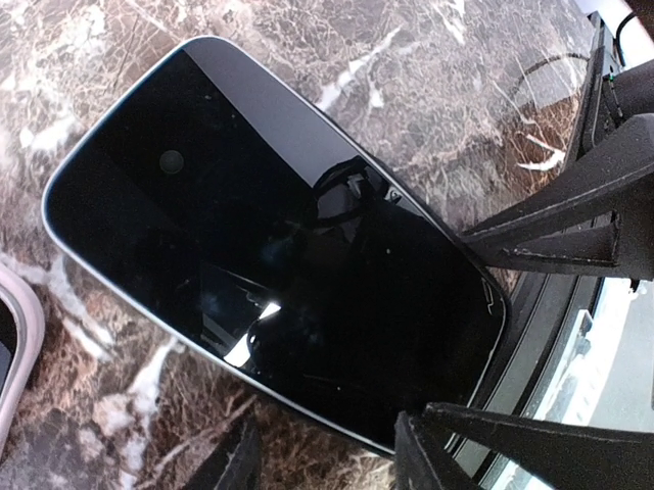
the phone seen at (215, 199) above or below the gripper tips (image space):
Above.
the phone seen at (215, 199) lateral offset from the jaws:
Left by 30 mm.
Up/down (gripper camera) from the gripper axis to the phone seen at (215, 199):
Up.
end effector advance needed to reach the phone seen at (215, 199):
23 mm.
